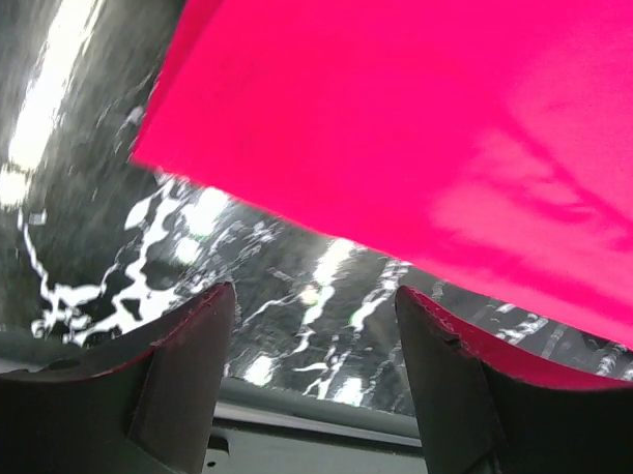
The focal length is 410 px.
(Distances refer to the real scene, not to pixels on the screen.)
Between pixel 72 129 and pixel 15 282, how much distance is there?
0.080m

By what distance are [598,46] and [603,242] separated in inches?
5.65

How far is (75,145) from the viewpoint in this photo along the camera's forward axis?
0.167 meters

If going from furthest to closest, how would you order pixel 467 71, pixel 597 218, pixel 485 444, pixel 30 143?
pixel 597 218 → pixel 467 71 → pixel 30 143 → pixel 485 444

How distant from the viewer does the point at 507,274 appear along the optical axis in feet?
0.910

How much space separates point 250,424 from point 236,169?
19.4cm

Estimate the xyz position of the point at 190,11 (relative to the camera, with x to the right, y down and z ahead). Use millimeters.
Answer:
(-48, -86, 155)

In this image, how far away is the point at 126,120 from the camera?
16.8 centimetres

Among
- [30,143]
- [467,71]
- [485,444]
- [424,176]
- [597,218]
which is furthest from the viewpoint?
[597,218]

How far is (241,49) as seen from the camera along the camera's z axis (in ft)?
0.539

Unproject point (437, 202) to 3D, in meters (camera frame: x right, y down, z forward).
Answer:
(0.069, -0.020, 0.231)

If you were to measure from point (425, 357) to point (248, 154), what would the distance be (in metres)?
0.120

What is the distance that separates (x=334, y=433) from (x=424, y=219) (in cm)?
19.4

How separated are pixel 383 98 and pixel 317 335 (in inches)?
5.83

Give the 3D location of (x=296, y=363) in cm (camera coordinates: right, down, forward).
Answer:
(-1.3, 8.3, 26.4)

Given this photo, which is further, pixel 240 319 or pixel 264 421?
pixel 264 421

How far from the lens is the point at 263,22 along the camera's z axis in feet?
0.531

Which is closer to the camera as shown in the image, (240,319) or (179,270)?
(179,270)

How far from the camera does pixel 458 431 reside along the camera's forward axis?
0.085m

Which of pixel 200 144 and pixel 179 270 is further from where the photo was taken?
pixel 179 270

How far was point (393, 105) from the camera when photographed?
19.5 centimetres

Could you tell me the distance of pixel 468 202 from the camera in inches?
9.37

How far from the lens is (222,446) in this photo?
0.903 feet
